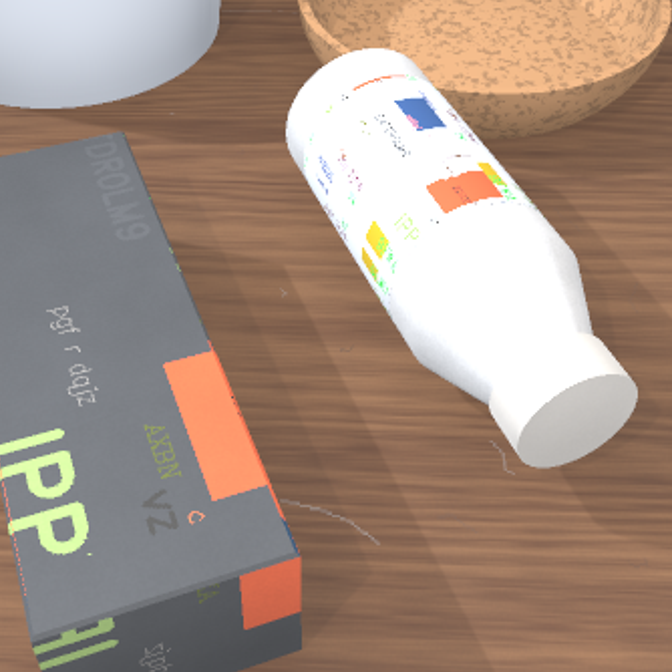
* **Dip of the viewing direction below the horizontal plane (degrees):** 47
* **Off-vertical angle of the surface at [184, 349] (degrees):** 90
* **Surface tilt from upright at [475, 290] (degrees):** 50
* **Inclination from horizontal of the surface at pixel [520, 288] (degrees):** 23
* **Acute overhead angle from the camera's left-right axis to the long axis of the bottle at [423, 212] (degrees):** 68
